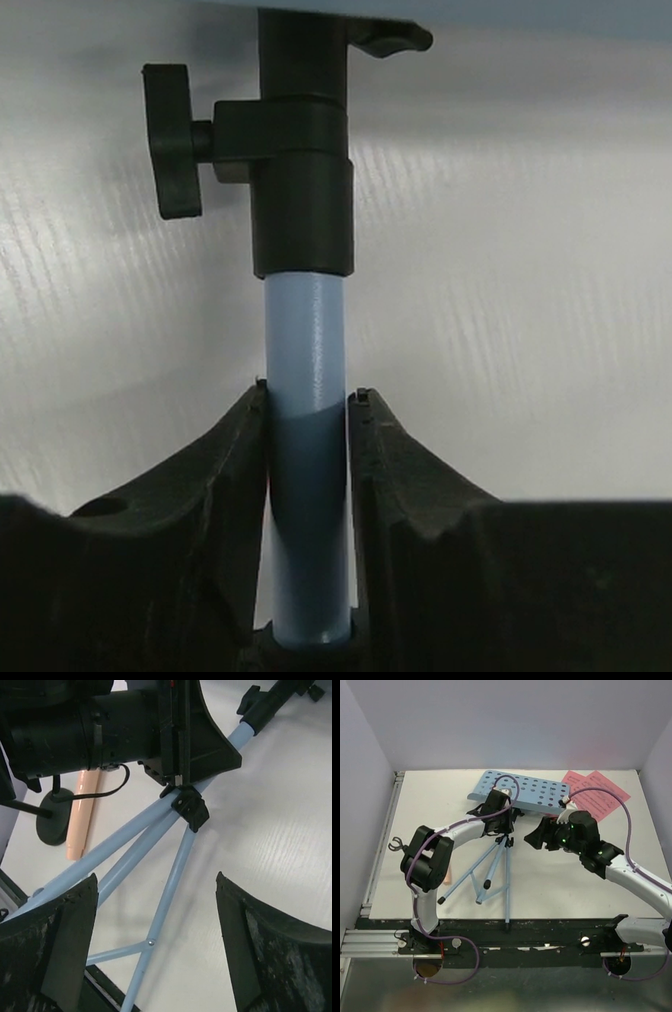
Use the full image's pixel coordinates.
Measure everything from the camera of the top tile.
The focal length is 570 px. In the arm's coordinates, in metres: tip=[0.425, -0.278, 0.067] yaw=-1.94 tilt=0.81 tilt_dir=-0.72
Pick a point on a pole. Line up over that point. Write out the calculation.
Pole: at (306, 337)
Where the gripper would land: (316, 401)
Gap right in the picture ≈ -0.007 m
Gap up in the picture ≈ 0.019 m
Picture right, in the arm's axes = (cos(yaw), sin(yaw)) = (cos(-1.94), sin(-1.94)) = (-0.361, -0.933)
Picture up, in the arm's axes = (-sin(yaw), cos(yaw)) = (0.933, -0.361)
Move = gap right × picture right + gap up × picture up = -0.007 × (-0.361, -0.933) + 0.019 × (0.933, -0.361) = (0.020, 0.000) m
New position = tip + move = (0.425, -0.278) + (0.020, 0.000) = (0.445, -0.278) m
Distance to move = √(0.020² + 0.000²) = 0.02000 m
Lined up to begin with (within 0.02 m)? 0.02000 ≥ 0.02, so no
